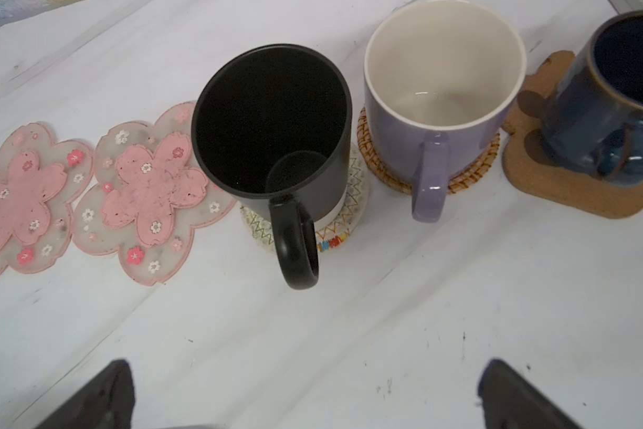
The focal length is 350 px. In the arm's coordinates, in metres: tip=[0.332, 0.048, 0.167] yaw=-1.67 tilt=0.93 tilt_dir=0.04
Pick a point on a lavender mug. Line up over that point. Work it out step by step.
Lavender mug: pixel (443, 55)
Where the gripper would land: (344, 367)
Error right in the image ~ 0.084 m
Error up in the image ~ 0.181 m
Image right, in the arm's axes = (cos(yaw), sin(yaw)) = (cos(-1.67), sin(-1.67)) = (-0.099, -0.995)
Image up, in the arm's axes = (-sin(yaw), cos(yaw)) = (0.995, -0.099)
Move = error right * image right + error up * image up = 0.084 * (-0.099, -0.995) + 0.181 * (0.995, -0.099) = (0.172, -0.101) m
Target = tip + move = (0.332, 0.048) + (0.172, -0.101) = (0.504, -0.053) m
Length of the move = sqrt(0.172**2 + (-0.101)**2) = 0.199 m
Lined up before moving (within 0.02 m)? 0.199 >= 0.02, so no
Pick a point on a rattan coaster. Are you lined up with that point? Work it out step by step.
Rattan coaster: pixel (394, 184)
Where the gripper would land: (344, 367)
Error right in the image ~ 0.047 m
Error up in the image ~ 0.117 m
Image right, in the arm's axes = (cos(yaw), sin(yaw)) = (cos(-1.67), sin(-1.67)) = (-0.099, -0.995)
Image up, in the arm's axes = (-sin(yaw), cos(yaw)) = (0.995, -0.099)
Move = error right * image right + error up * image up = 0.047 * (-0.099, -0.995) + 0.117 * (0.995, -0.099) = (0.112, -0.058) m
Target = tip + move = (0.332, 0.048) + (0.112, -0.058) = (0.444, -0.010) m
Length of the move = sqrt(0.112**2 + (-0.058)**2) = 0.126 m
Lined up (within 0.02 m)? 0.126 >= 0.02, so no
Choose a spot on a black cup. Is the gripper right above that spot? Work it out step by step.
Black cup: pixel (272, 114)
Where the gripper would land: (344, 367)
Error right in the image ~ -0.035 m
Error up in the image ~ 0.148 m
Image right, in the arm's axes = (cos(yaw), sin(yaw)) = (cos(-1.67), sin(-1.67)) = (-0.099, -0.995)
Image up, in the arm's axes = (-sin(yaw), cos(yaw)) = (0.995, -0.099)
Move = error right * image right + error up * image up = -0.035 * (-0.099, -0.995) + 0.148 * (0.995, -0.099) = (0.151, 0.020) m
Target = tip + move = (0.332, 0.048) + (0.151, 0.020) = (0.483, 0.068) m
Length of the move = sqrt(0.151**2 + 0.020**2) = 0.152 m
Lined up (within 0.02 m)? 0.152 >= 0.02, so no
